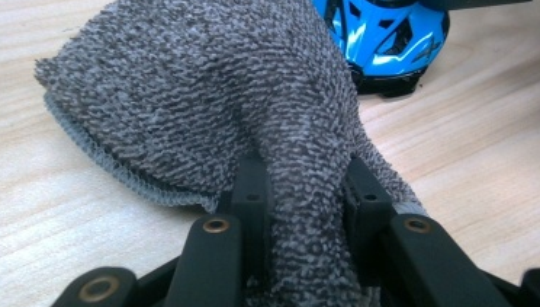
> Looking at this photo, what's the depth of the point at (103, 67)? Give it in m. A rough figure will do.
0.09 m.
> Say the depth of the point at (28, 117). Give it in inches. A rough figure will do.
5 in.
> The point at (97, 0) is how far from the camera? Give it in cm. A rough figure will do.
14 cm.
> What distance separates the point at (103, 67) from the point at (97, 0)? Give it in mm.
74 mm.
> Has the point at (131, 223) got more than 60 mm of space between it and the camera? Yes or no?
Yes.
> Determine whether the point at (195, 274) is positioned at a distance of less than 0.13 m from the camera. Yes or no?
Yes.
